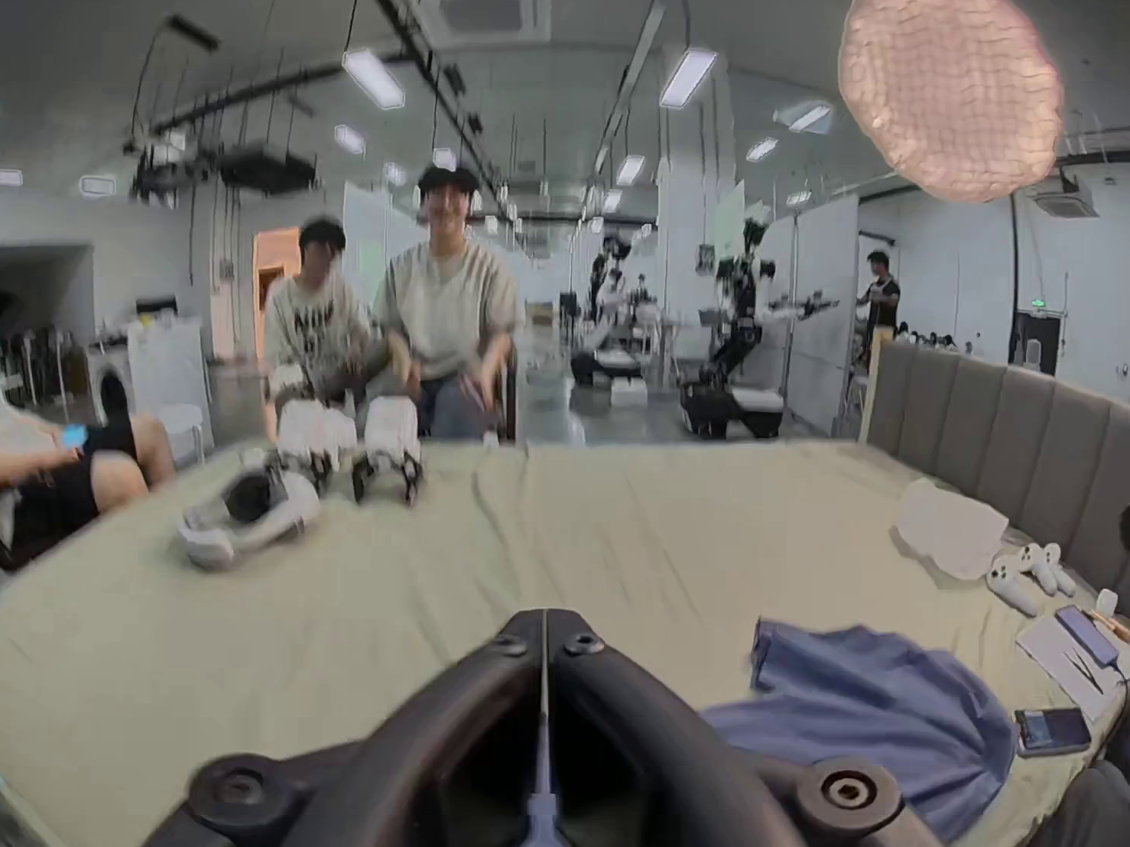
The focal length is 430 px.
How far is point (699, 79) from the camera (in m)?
3.37
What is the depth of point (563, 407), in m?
3.63
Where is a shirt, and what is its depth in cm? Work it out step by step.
Location: (448, 307)
Endpoints: (401, 334), (500, 259)
Apparent span = √((500 − 401)² + (334 − 259)²) = 124 px
Actual span ≈ 45.1 cm
Depth = focal length × actual span ÷ apparent span = 430 × 45.1 ÷ 124 = 156.4 cm
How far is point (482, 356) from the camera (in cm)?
155.6
